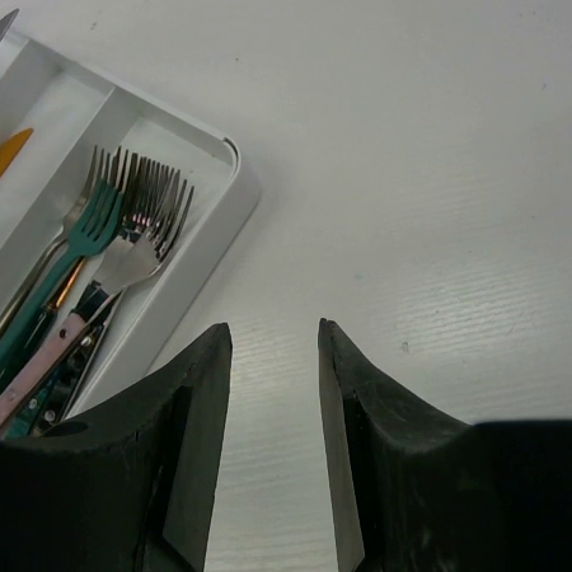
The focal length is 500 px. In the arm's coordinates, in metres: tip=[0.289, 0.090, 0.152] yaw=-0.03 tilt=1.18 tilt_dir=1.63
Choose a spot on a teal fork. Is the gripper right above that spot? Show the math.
Teal fork: pixel (92, 234)
Spot straight below the gripper: (334, 375)
Error right in the image ≈ -0.143 m
Error up in the image ≈ 0.086 m
Image right, in the arm's axes = (cos(yaw), sin(yaw)) = (cos(-0.03), sin(-0.03)) = (1.000, -0.030)
Image up, in the arm's axes = (-sin(yaw), cos(yaw)) = (0.030, 1.000)
Move = error right × image right + error up × image up = -0.143 × (1.000, -0.030) + 0.086 × (0.030, 1.000) = (-0.140, 0.090) m
New position = tip + move = (0.289, 0.090) + (-0.140, 0.090) = (0.149, 0.180) m
Distance to move = √((-0.140)² + 0.090²) = 0.166 m
Lined up (within 0.02 m)? 0.166 ≥ 0.02, so no
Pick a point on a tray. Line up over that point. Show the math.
Tray: pixel (78, 107)
Spot straight below the gripper: (334, 375)
Error right in the image ≈ -0.168 m
Error up in the image ≈ 0.182 m
Image right, in the arm's axes = (cos(yaw), sin(yaw)) = (cos(-0.03), sin(-0.03)) = (1.000, -0.030)
Image up, in the arm's axes = (-sin(yaw), cos(yaw)) = (0.030, 1.000)
Move = error right × image right + error up × image up = -0.168 × (1.000, -0.030) + 0.182 × (0.030, 1.000) = (-0.163, 0.187) m
New position = tip + move = (0.289, 0.090) + (-0.163, 0.187) = (0.126, 0.277) m
Distance to move = √((-0.163)² + 0.187²) = 0.248 m
Lined up before moving (within 0.02 m)? 0.248 ≥ 0.02, so no
